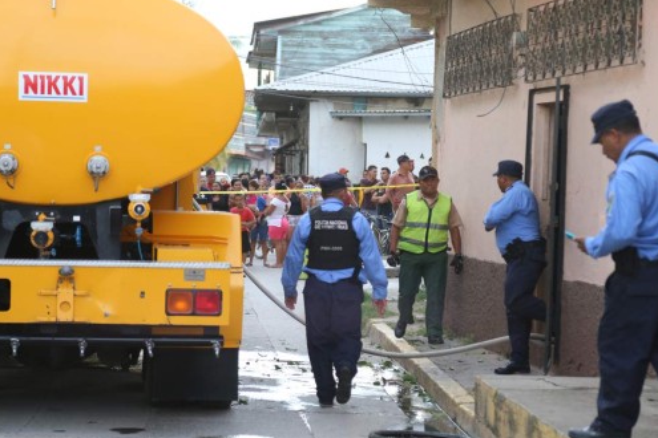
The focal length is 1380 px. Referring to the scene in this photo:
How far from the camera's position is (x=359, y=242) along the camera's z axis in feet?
33.6

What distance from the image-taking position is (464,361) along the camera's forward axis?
40.9 feet

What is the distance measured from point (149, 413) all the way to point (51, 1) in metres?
2.97

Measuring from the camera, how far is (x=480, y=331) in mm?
13573

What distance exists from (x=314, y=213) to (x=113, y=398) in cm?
207

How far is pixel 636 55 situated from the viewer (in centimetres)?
986

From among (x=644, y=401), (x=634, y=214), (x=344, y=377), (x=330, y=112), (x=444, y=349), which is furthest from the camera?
(x=330, y=112)

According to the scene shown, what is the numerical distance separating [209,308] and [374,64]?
36.3 m

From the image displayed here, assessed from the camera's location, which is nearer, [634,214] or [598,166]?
[634,214]

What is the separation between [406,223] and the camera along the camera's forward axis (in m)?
13.7

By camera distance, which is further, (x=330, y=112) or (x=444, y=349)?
(x=330, y=112)

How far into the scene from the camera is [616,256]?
6868 mm

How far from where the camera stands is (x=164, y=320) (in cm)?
863

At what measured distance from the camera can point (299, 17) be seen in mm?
49901

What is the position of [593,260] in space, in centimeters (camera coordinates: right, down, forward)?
(201, 32, 1049)

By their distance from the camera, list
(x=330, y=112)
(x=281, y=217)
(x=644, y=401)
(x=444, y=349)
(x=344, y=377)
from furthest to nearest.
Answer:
1. (x=330, y=112)
2. (x=281, y=217)
3. (x=444, y=349)
4. (x=344, y=377)
5. (x=644, y=401)

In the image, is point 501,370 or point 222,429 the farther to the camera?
point 501,370

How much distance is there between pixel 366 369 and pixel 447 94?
144 inches

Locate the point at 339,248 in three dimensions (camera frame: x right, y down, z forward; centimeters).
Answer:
(8, 22, 1021)

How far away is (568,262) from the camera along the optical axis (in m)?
11.1

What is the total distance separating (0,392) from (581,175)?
4.83 m

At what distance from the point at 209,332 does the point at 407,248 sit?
16.6 feet

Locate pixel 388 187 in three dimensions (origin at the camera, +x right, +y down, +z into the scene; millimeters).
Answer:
(1112, -581, 25611)
